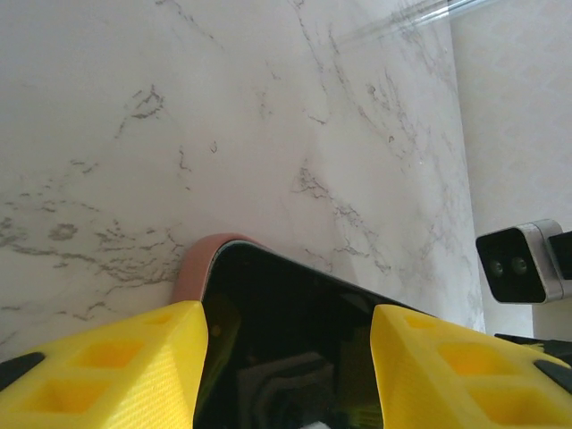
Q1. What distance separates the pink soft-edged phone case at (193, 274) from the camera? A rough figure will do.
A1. 10 cm

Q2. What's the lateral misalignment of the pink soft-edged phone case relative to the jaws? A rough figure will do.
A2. left: 3 cm

